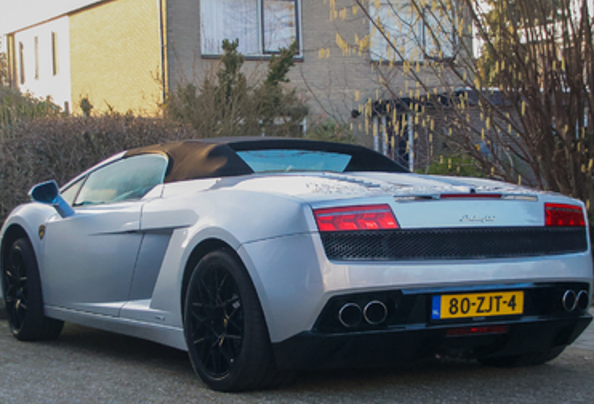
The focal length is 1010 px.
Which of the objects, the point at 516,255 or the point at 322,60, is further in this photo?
the point at 322,60

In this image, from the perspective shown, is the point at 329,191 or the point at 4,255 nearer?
the point at 329,191

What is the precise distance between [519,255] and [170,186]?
2.10 m

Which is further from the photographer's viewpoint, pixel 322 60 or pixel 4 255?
pixel 322 60

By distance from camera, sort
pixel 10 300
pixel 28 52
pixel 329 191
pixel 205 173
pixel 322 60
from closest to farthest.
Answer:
pixel 329 191 < pixel 205 173 < pixel 10 300 < pixel 322 60 < pixel 28 52

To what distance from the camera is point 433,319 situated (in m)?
4.71

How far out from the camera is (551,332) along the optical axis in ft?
16.8

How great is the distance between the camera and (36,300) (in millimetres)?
7022

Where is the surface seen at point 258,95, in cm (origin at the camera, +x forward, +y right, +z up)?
(1633, -62, 172)

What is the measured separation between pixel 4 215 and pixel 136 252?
556cm

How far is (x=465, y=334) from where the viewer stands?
4.80 meters

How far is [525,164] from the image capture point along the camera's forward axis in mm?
10106

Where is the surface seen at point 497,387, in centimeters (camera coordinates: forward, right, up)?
(514, 103, -95)

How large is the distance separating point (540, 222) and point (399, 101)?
5.21m

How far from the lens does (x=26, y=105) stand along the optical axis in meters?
13.0

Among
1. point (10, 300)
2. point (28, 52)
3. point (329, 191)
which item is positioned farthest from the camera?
point (28, 52)

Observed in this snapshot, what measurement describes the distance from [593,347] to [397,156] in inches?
355

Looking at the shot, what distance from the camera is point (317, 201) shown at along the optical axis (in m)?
4.69

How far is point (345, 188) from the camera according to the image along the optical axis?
4917mm

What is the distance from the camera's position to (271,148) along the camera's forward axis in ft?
19.7

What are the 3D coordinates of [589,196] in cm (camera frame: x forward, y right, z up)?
(926, 271, 5)

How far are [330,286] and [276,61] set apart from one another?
13935mm

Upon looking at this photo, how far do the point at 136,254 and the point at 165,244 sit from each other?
35cm
